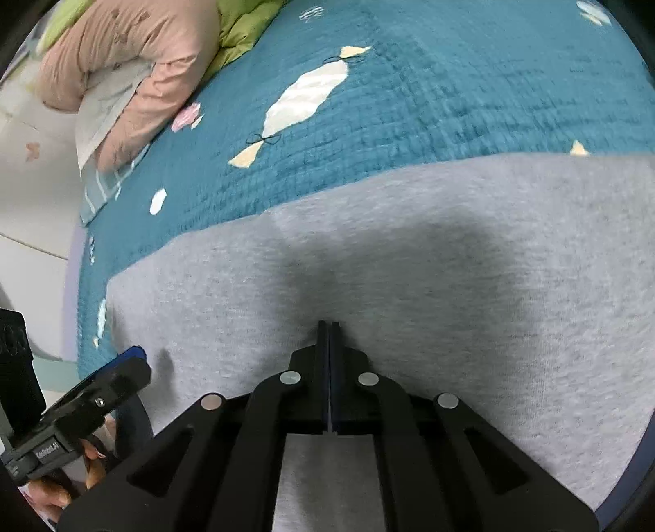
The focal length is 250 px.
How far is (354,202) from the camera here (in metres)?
0.108

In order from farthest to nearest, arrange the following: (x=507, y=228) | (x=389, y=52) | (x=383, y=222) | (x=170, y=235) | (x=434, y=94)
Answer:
1. (x=170, y=235)
2. (x=389, y=52)
3. (x=434, y=94)
4. (x=383, y=222)
5. (x=507, y=228)

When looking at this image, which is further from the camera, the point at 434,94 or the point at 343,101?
the point at 343,101

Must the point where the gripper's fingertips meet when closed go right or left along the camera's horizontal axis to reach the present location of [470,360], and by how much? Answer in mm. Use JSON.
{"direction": "right", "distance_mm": 50}

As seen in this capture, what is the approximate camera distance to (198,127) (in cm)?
28.2

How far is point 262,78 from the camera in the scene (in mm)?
240

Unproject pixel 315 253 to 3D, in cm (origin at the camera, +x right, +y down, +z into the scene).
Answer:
(-0.6, -0.5, 11.2)

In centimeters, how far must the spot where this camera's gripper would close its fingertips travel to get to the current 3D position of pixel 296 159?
12.3

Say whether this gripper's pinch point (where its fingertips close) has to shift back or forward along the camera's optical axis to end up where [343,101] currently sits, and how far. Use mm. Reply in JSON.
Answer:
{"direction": "forward", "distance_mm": 37}

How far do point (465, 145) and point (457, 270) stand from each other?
81mm

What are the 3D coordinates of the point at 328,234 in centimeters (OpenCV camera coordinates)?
(0.0, -1.4, 11.0)

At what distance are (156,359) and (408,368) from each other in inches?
6.90

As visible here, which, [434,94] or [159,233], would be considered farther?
[159,233]

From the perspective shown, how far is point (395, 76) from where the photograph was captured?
0.148 m

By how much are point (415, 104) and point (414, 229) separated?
0.344 ft

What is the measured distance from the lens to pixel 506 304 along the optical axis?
72mm

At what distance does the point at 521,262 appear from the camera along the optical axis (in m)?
0.072

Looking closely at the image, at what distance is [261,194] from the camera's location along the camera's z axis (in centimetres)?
17.9

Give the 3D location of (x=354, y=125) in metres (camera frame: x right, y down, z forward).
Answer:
(0.018, -0.097, 0.154)

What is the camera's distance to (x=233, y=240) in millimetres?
135

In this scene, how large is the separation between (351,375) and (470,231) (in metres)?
0.066

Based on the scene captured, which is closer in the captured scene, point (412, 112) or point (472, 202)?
point (472, 202)

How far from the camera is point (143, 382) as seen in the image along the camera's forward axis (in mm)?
98

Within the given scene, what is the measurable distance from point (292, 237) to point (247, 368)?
71mm

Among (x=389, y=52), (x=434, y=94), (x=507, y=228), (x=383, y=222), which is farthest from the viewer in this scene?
(x=389, y=52)

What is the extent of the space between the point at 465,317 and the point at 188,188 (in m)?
0.281

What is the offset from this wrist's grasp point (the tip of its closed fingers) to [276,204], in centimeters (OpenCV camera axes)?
(-3.6, -7.9, 4.0)
